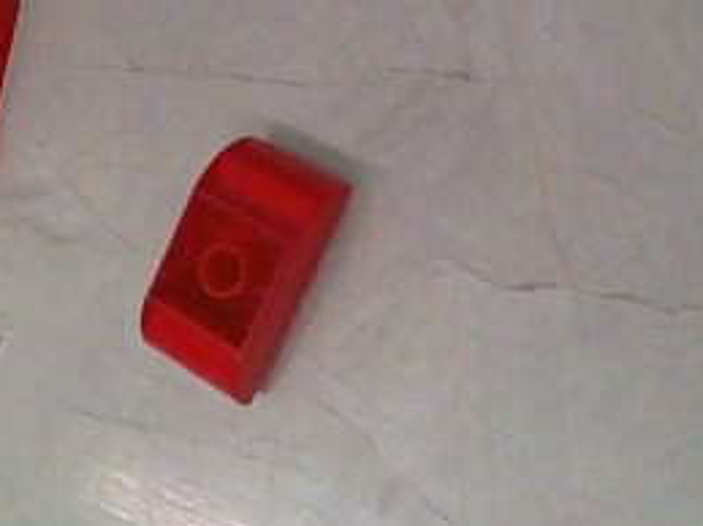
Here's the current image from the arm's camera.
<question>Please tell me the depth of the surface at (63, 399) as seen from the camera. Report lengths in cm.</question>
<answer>About 30.8 cm</answer>
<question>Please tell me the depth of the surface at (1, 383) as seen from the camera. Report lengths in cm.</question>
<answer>About 31.7 cm</answer>
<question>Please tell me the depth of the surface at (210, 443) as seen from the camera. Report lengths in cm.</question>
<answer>About 29.1 cm</answer>
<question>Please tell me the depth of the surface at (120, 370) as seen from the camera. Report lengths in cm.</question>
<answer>About 30.1 cm</answer>
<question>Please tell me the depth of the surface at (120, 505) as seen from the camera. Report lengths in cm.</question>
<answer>About 30.1 cm</answer>
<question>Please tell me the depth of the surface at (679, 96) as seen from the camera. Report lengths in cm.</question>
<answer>About 24.5 cm</answer>
